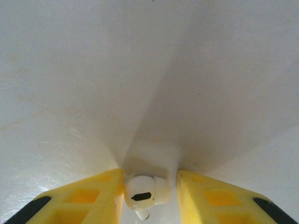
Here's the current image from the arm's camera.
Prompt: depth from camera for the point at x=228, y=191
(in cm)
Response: Around 6.9 centimetres.

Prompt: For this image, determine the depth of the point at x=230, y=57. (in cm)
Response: 6.2 centimetres.

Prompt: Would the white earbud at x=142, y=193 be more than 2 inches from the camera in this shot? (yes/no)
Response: yes

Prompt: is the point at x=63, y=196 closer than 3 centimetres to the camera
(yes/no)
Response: no

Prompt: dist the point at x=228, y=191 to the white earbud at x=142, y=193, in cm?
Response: My estimate is 3.6 centimetres.

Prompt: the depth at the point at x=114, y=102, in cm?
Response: The point at x=114, y=102 sits about 7.3 centimetres away.

